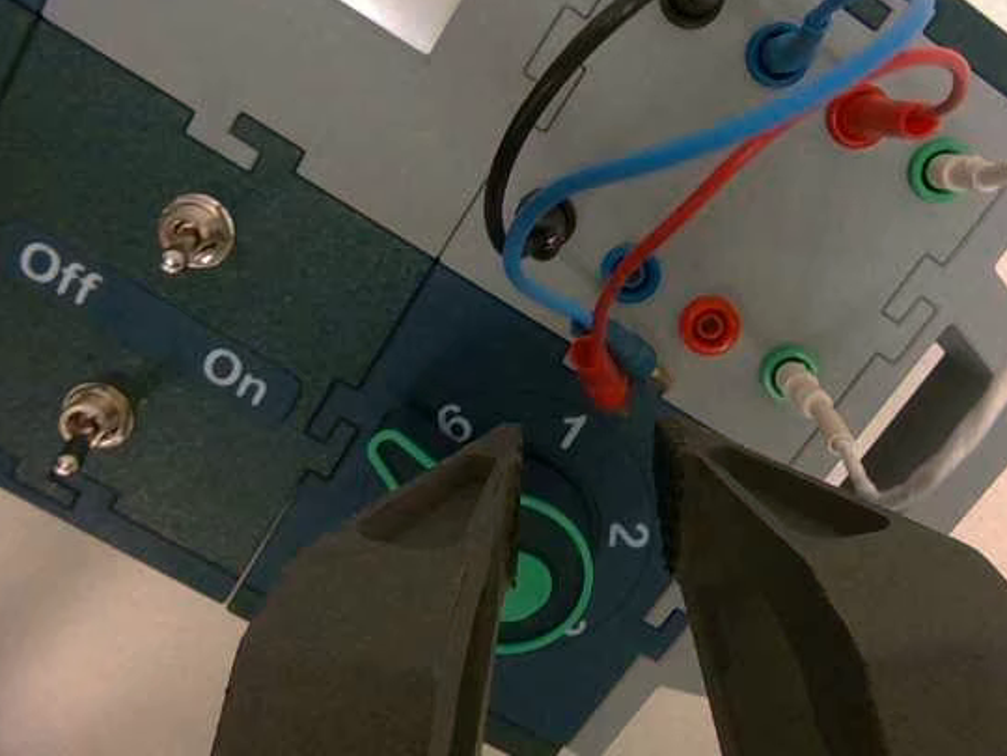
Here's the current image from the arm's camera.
Prompt: How wide is the empty red socket @ <713, 323> from the gripper's point of view in centimeters? Leave out the unit.
Response: 1.5

Prompt: What's the range from the camera to the empty red socket @ <713, 323> in centimeters? Leave out the unit.
Response: 18.4

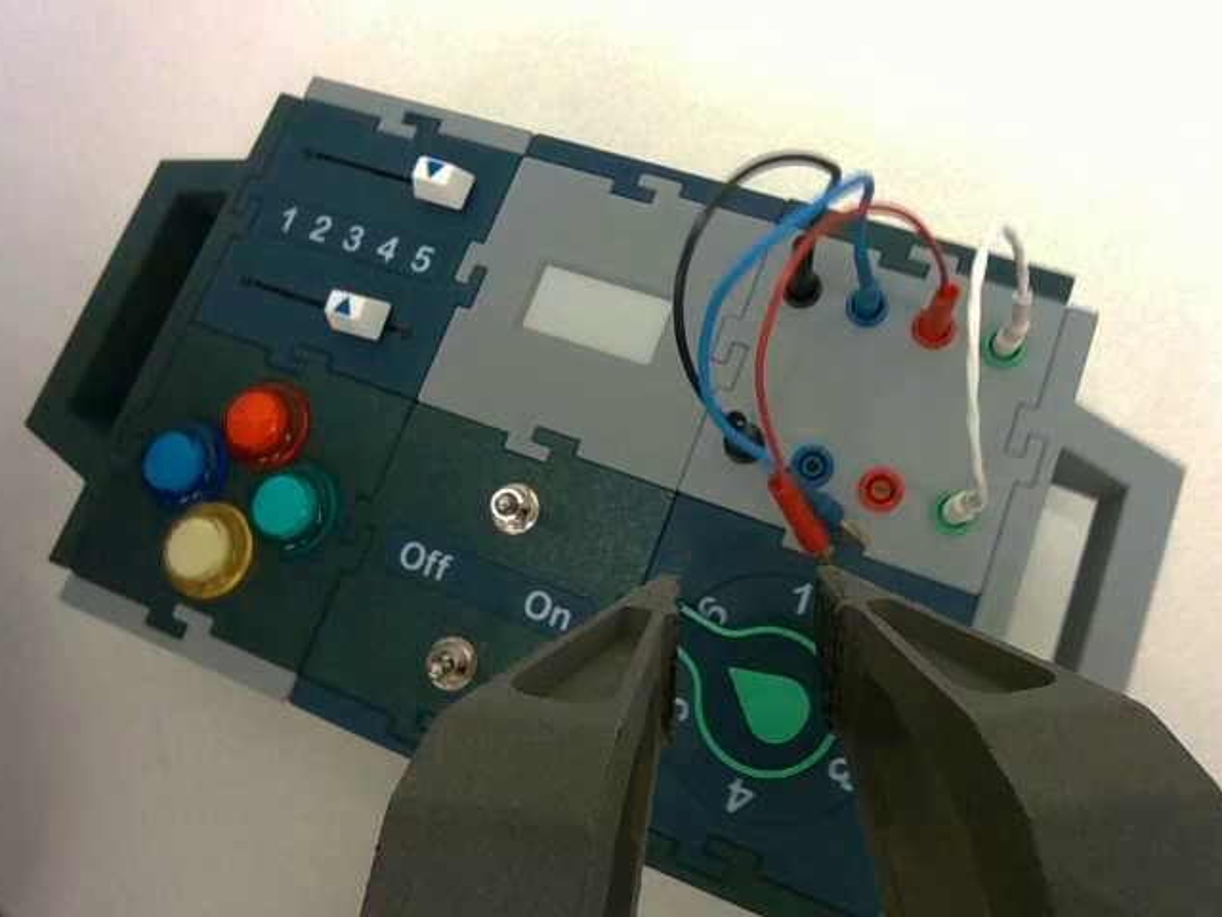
Prompt: How wide is the green knob @ <770, 702> from the gripper's point of view in centimeters? Leave out the unit.
Response: 2.0

Prompt: What's the range from the camera to the red-ringed socket @ <883, 490> in centimeters? Leave out the unit.
Response: 25.4

